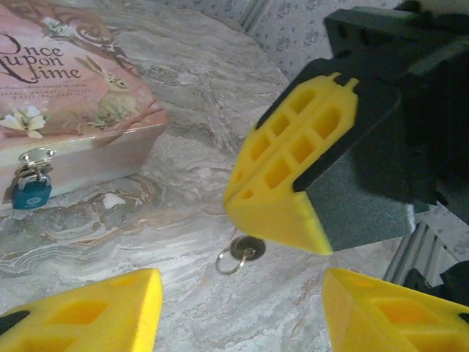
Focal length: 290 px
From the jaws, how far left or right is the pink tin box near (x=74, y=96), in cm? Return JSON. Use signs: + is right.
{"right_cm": -14.4}
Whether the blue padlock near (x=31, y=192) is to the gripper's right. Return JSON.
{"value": false}
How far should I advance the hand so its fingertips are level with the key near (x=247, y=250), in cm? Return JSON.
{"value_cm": 3.4}
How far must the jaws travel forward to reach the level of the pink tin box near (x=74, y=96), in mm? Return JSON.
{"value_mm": 179}
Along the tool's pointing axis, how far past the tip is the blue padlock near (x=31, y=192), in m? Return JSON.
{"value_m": 0.127}
